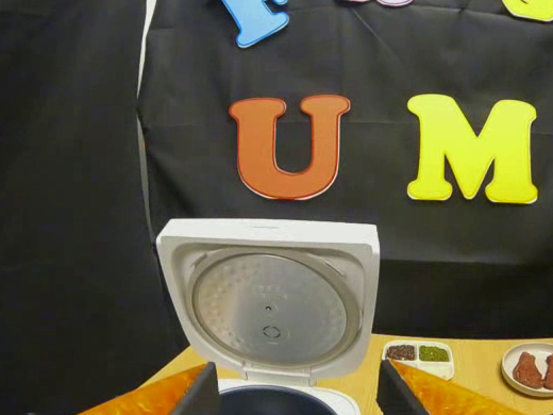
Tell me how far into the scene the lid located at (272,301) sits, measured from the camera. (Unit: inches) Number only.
13.2
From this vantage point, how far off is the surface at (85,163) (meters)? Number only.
0.755
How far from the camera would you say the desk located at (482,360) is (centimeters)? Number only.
52.0
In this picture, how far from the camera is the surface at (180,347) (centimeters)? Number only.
99.5
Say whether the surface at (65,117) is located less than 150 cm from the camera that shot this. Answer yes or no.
Yes.
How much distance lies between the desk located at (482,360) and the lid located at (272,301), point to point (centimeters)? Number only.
50.7
